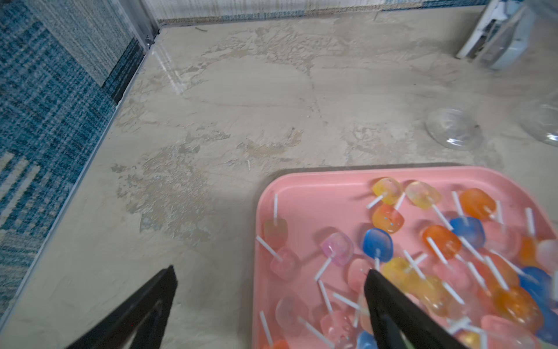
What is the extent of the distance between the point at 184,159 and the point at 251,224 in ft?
0.339

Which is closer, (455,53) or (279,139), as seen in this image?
(279,139)

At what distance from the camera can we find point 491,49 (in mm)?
223

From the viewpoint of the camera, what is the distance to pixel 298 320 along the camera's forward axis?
0.430 feet

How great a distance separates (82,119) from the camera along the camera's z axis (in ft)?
0.952

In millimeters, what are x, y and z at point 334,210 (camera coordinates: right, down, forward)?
(54, 33, 165)

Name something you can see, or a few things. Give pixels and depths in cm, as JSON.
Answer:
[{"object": "candies", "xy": [437, 241], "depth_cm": 14.5}, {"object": "pink tray", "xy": [317, 193], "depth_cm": 17.4}]

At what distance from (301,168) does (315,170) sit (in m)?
0.014

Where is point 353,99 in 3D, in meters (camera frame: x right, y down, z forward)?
(0.099, -0.078, 0.231)

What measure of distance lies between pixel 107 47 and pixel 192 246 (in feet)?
1.179

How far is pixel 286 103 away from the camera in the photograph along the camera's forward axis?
0.237 m

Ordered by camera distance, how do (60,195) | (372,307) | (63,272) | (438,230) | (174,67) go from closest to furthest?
1. (372,307)
2. (438,230)
3. (63,272)
4. (60,195)
5. (174,67)

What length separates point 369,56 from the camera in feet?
0.864

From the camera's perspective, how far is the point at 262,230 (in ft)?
0.525

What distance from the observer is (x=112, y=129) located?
0.820 ft

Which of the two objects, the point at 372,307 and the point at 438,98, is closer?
the point at 372,307

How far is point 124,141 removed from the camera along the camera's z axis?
0.236 m

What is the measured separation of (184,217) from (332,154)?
0.155m
